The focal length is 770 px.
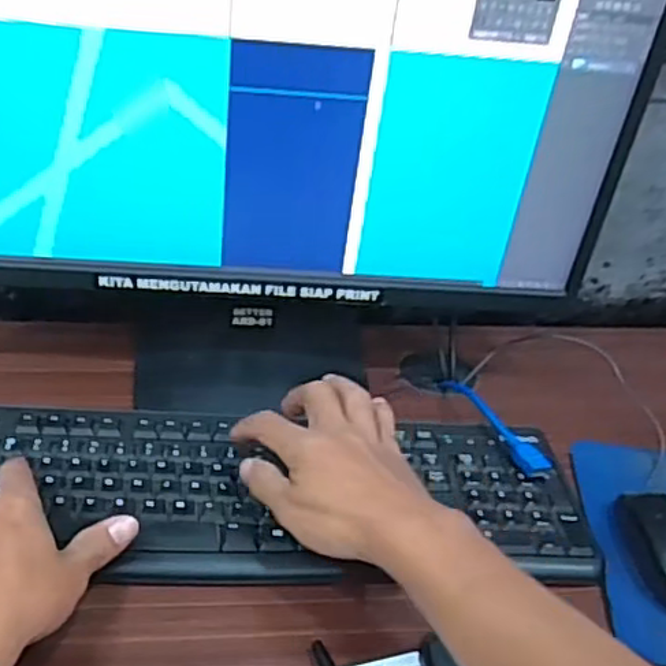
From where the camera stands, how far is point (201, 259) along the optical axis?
59.1cm

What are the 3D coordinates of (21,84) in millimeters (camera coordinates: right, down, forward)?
(-203, -153, 523)

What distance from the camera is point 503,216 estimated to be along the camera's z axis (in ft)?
1.997

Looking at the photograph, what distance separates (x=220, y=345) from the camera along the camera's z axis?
26.01 inches

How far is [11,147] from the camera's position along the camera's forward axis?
539 mm

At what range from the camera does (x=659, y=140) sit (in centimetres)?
73.3

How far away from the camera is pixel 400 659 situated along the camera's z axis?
41.4cm

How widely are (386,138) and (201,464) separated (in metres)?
0.255

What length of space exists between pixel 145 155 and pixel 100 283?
0.102 m

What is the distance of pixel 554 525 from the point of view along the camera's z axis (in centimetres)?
50.4

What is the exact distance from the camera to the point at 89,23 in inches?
20.23

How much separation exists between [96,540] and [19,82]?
0.301 meters

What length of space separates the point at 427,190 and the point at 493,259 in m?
0.075

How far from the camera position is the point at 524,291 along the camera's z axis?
63.9cm

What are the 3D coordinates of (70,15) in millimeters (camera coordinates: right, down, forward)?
(-164, -187, 510)

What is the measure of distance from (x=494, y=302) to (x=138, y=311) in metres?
0.349

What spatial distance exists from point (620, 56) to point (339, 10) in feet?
0.605

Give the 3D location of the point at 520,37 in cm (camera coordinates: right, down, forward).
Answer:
(11.4, -17.7, 55.3)
